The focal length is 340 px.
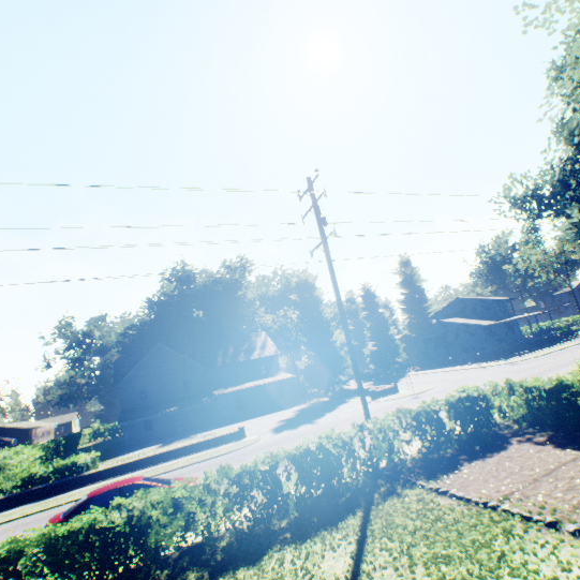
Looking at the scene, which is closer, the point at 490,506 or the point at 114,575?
the point at 490,506

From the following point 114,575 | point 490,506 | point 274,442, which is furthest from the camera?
point 274,442

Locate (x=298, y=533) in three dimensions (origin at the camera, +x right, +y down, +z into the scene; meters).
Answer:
(0.23, 6.29, 8.45)

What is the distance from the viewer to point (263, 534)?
29.1 feet

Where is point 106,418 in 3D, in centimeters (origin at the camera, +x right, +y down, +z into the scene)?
(-4170, 2979, 7835)

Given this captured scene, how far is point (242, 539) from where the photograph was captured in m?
8.84

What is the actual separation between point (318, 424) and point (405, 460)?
13.2 metres

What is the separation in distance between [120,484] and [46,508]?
10.0m

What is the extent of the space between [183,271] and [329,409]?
42.9 m

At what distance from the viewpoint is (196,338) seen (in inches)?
2220

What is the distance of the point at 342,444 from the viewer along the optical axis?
1049 centimetres

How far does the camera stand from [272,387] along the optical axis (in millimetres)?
41952

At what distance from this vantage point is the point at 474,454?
11048mm

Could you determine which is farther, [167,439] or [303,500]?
[167,439]

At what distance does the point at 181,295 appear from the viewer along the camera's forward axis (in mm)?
62587

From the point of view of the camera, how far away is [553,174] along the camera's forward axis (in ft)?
71.9

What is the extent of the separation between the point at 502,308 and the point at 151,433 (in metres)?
56.8

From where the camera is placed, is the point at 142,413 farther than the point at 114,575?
Yes

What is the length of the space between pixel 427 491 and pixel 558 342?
43.7 m

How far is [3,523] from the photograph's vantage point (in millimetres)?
16650

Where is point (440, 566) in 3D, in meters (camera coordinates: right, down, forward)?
(2.73, 5.04, 5.83)

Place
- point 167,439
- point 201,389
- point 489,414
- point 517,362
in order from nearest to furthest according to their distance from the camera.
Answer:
1. point 489,414
2. point 517,362
3. point 167,439
4. point 201,389

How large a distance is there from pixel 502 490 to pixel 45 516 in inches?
775
